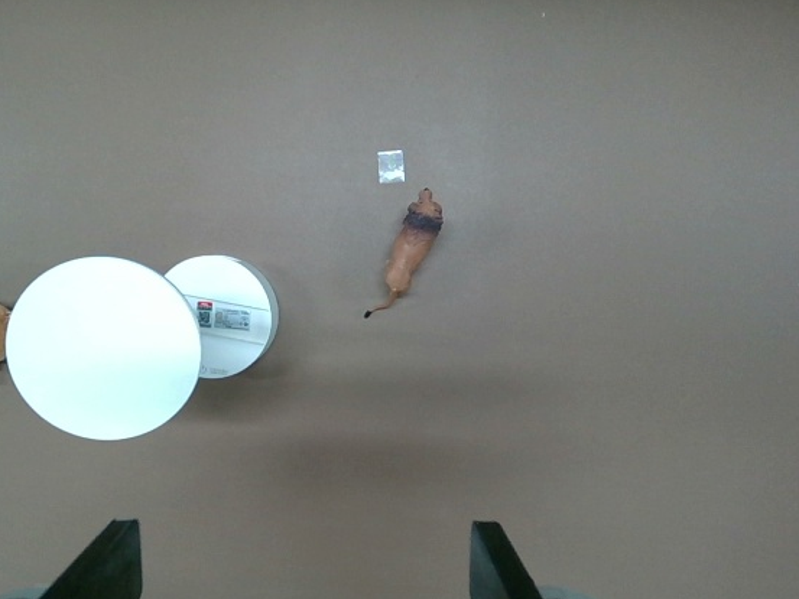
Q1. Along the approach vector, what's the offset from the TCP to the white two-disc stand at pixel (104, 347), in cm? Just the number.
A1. 18.2

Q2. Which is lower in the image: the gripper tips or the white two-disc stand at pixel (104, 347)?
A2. the gripper tips

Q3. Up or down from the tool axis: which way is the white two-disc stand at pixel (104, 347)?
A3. up

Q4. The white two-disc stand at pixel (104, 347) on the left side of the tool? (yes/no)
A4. yes

